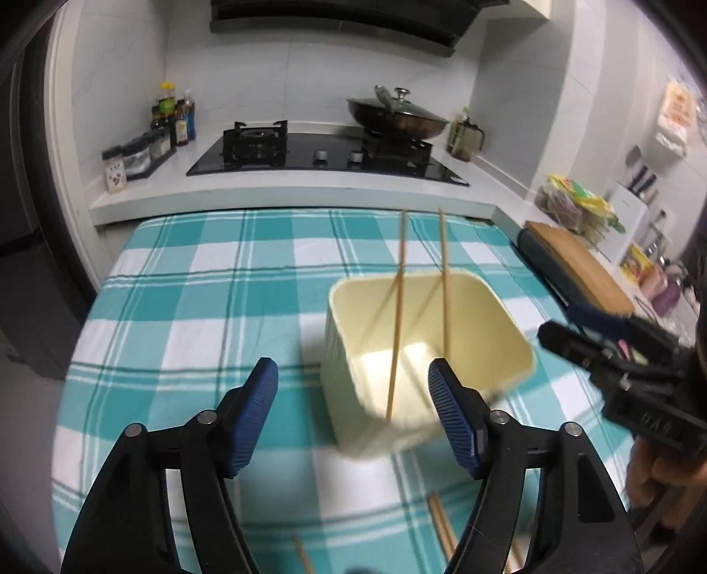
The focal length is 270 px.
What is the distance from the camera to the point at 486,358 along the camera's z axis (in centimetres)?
25.4

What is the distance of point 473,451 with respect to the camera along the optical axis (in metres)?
0.07

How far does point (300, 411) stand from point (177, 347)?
0.17 m

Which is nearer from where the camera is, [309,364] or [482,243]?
[309,364]

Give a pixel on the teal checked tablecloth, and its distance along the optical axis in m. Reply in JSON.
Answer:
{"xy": [199, 309], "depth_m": 0.330}

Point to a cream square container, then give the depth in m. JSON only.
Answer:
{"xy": [424, 353], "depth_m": 0.330}

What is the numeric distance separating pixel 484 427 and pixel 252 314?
0.32 meters

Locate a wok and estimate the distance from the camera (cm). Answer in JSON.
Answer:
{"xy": [397, 117], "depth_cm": 60.7}

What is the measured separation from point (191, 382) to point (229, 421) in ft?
0.77

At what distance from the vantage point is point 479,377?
264mm

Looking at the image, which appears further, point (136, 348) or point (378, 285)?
point (136, 348)

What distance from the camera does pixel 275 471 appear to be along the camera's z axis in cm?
20.9

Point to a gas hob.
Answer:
(327, 154)

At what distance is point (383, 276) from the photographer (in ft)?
0.78

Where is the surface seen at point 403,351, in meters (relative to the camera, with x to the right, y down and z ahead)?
(0.065, 0.072, 0.328)

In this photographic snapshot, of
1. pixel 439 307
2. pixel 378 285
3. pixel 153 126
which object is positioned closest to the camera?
pixel 378 285

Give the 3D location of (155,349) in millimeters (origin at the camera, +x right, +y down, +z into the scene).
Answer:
(-245, 71, 273)

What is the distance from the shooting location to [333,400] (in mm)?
235

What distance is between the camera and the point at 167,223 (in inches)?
17.83

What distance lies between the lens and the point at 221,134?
825mm

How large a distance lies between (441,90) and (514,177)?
1.626ft
